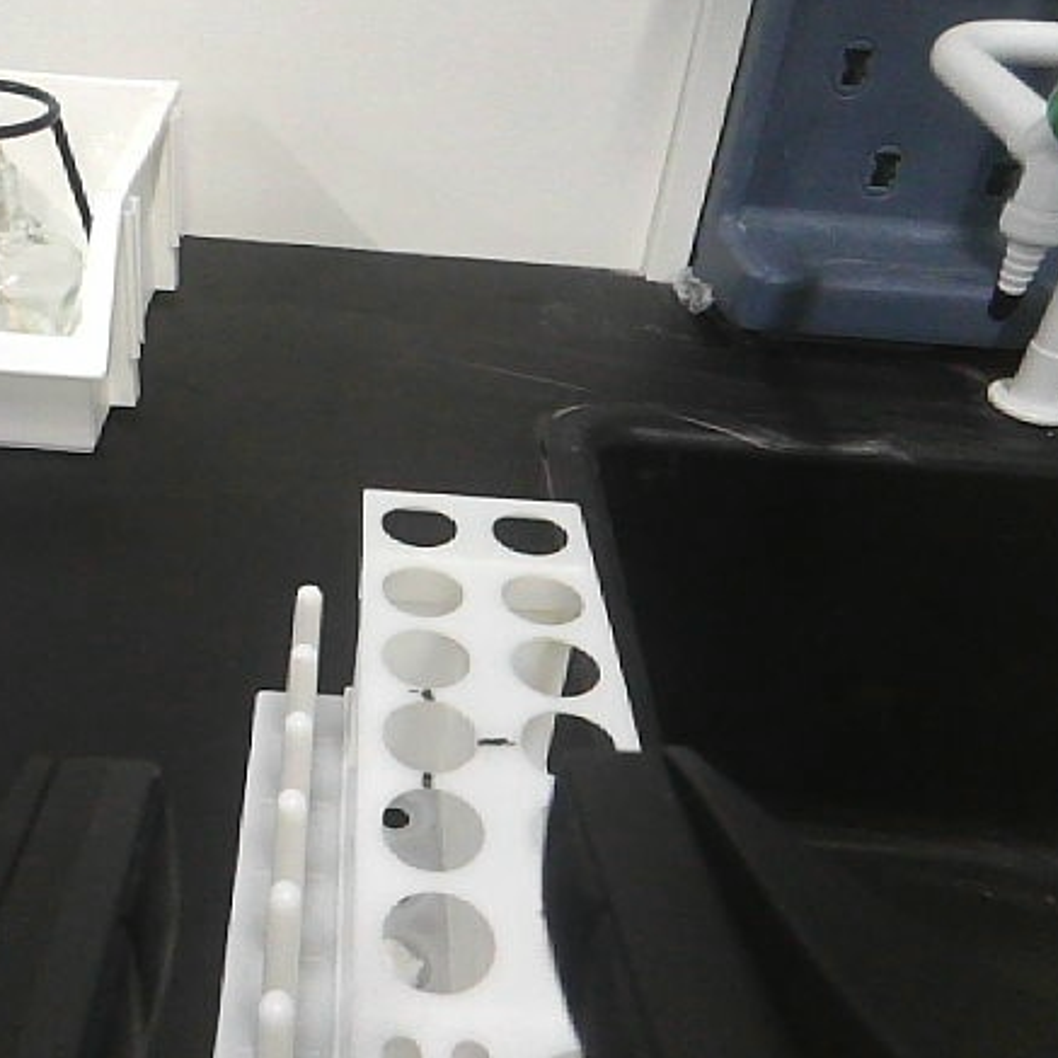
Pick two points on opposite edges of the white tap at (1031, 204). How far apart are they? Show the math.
Real span ≈ 20.4 cm
Endpoints: (1031, 23), (1031, 422)
Span in pixels = 422 − 23 = 399 px
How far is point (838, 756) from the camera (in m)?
0.708
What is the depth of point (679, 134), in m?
0.718
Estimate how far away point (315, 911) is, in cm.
32.9
